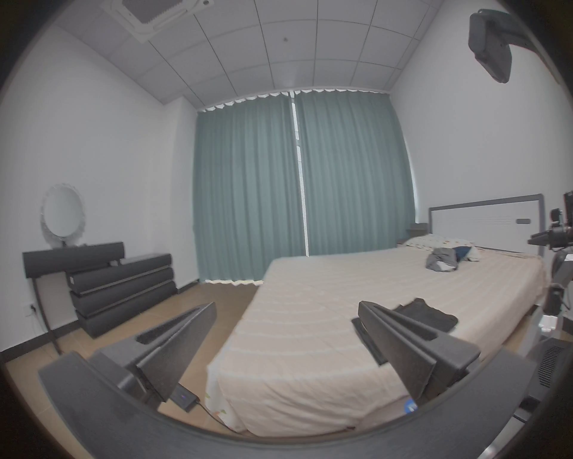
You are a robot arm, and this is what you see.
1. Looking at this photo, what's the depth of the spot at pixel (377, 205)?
about 6.3ft
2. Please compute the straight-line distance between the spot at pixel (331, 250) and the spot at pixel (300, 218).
about 2.0ft
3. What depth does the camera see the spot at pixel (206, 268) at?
about 7.1ft
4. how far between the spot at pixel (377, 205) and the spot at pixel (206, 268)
about 8.7ft
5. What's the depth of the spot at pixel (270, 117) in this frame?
about 6.6ft
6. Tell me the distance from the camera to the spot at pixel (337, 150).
about 6.4ft
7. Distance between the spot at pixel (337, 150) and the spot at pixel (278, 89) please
about 4.6ft
